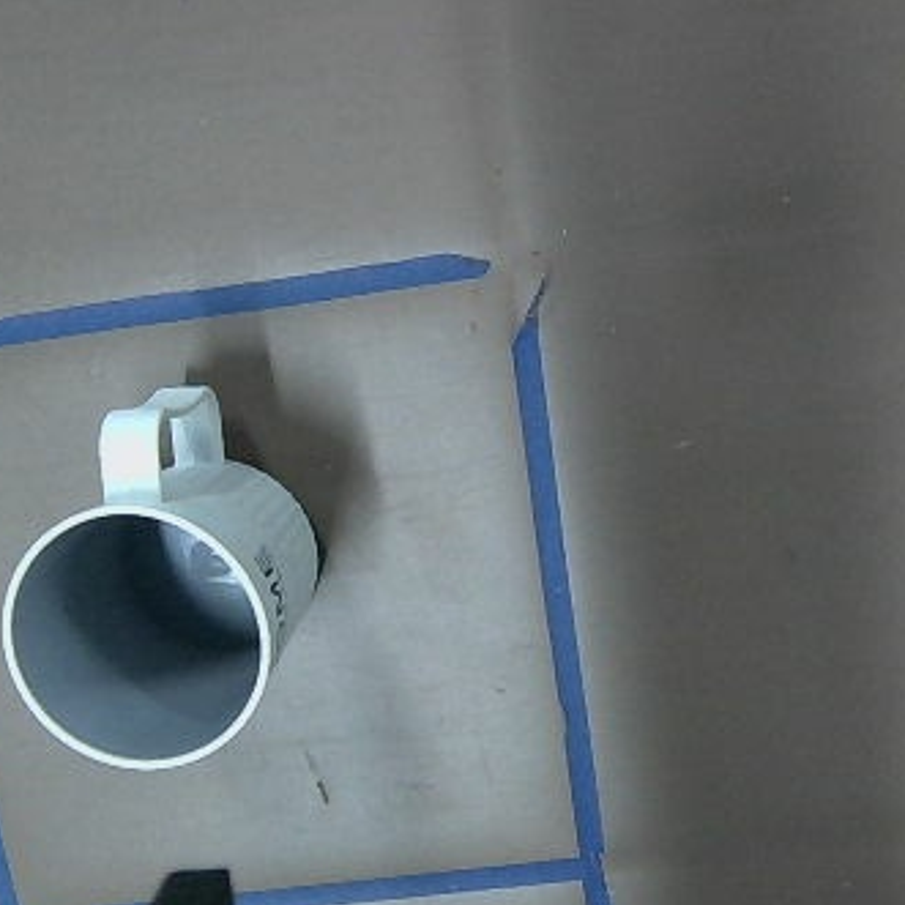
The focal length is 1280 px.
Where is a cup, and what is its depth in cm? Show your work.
Position in the image: (151, 608)
Edge pixels: (71, 744), (240, 466)
Size in the image = sqrt((240 - 71)**2 + (744 - 466)**2) = 325 px
Actual size ~ 11.1 cm
Depth = focal length * actual size / size in the image = 1280 * 11.1 / 325 = 43.7 cm
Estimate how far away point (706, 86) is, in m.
0.428
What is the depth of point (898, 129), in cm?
42.9
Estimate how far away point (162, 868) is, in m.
0.513
